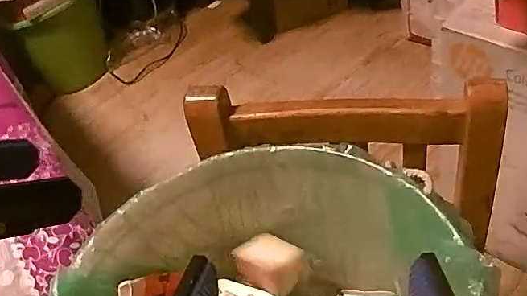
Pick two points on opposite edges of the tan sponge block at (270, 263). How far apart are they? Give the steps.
Actual size ≈ 5.7 cm
Endpoints: (234, 248), (303, 278)
Size in the image = sqrt((303 - 234)^2 + (278 - 248)^2) = 75 px
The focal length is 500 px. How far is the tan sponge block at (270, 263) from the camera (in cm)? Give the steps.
Depth = focal length * actual size / size in the image = 500 * 5.7 / 75 = 38.0 cm
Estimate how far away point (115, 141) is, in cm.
125.2
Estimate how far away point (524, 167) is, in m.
0.67
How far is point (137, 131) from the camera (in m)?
1.27
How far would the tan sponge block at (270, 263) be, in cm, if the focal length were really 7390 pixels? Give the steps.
Depth = focal length * actual size / size in the image = 7390 * 5.7 / 75 = 561.6 cm
